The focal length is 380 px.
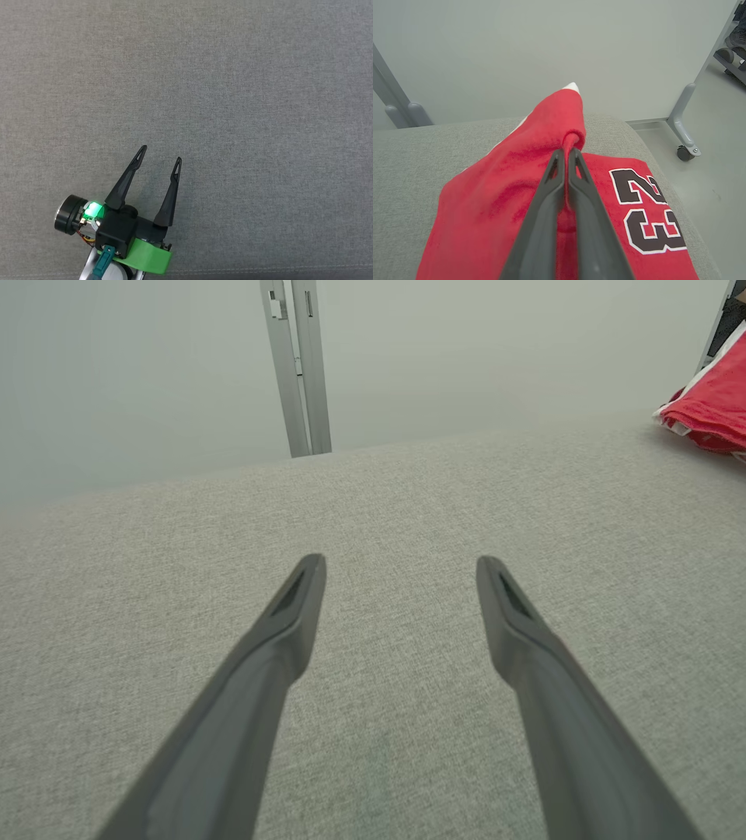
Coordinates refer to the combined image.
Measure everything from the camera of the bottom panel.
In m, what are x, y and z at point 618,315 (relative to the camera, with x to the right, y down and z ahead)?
(0.517, -0.515, 0.737)

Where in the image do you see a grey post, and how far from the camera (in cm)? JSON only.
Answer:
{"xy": [296, 366], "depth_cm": 61.8}

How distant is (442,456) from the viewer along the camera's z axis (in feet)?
1.25

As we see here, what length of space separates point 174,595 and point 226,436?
504 millimetres

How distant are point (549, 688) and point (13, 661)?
25.3cm

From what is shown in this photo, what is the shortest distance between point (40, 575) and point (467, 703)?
27.7cm

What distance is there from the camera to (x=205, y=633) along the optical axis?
0.20 metres

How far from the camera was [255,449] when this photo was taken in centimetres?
68.0

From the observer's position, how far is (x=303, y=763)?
153 mm

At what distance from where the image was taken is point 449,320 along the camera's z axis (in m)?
0.65

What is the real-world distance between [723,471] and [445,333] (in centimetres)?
50.1

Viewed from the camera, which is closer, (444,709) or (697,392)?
(444,709)

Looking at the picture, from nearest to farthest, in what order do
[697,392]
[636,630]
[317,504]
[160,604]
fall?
[636,630] < [160,604] < [317,504] < [697,392]

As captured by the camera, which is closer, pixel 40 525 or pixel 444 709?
pixel 444 709

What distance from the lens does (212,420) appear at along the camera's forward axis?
2.065ft

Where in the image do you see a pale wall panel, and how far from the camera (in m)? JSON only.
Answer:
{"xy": [85, 374], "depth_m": 0.538}

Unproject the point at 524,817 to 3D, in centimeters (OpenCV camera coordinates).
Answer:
(5.6, 9.5, 13.8)

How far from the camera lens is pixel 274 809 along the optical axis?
5.58 inches

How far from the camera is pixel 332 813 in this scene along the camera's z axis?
140mm
